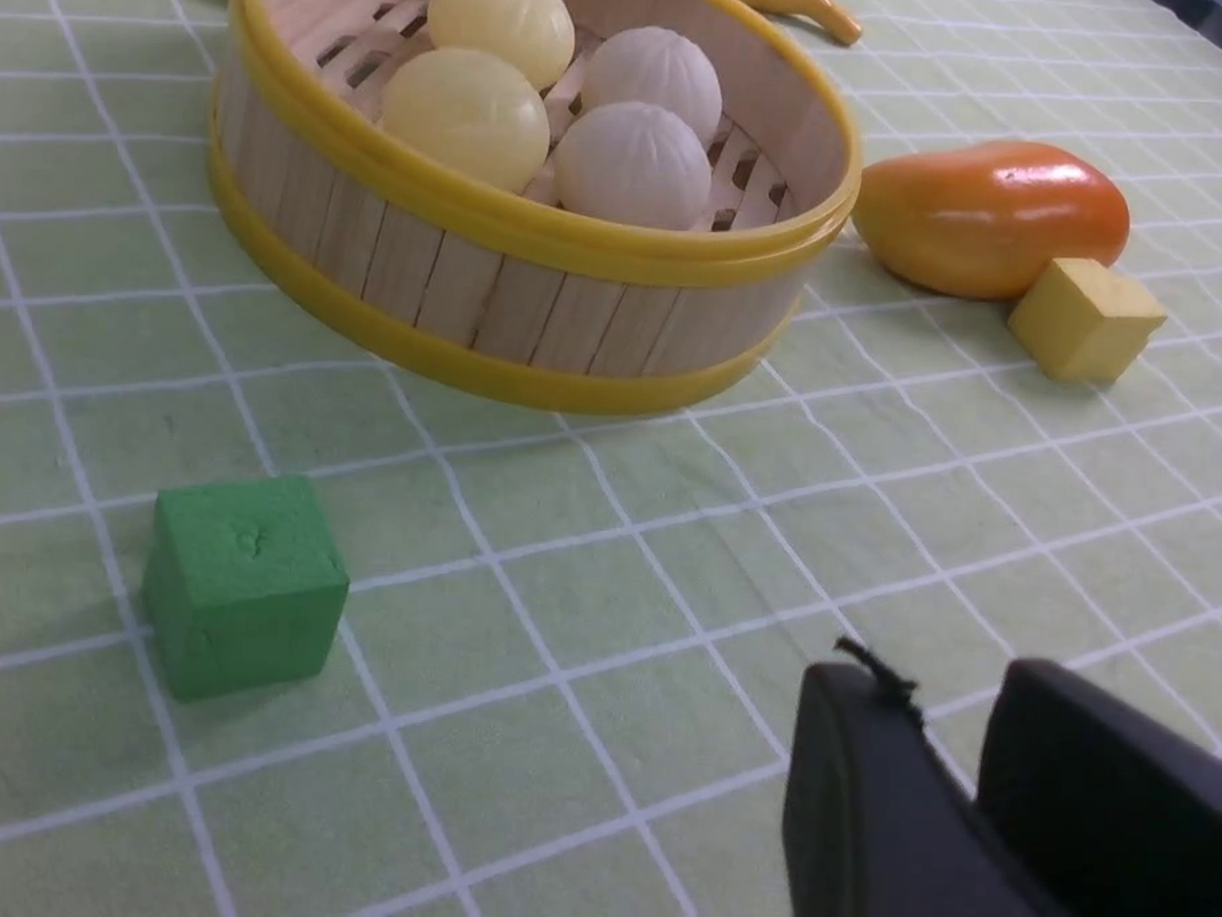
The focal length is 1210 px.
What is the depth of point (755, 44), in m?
0.475
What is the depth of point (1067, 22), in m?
0.849
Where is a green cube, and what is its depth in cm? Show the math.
Location: (244, 602)
Opposite edges: (223, 482), (263, 685)
Span in the image = √((263 − 223)² + (685 − 482)²) = 207 px
Real span ≈ 4.7 cm
Distance from the camera = focal length × real span ÷ span in the image = 1210 × 4.7 ÷ 207 = 27.5 cm
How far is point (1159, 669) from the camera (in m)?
0.377
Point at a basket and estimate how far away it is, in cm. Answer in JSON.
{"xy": [543, 286], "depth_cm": 34.7}
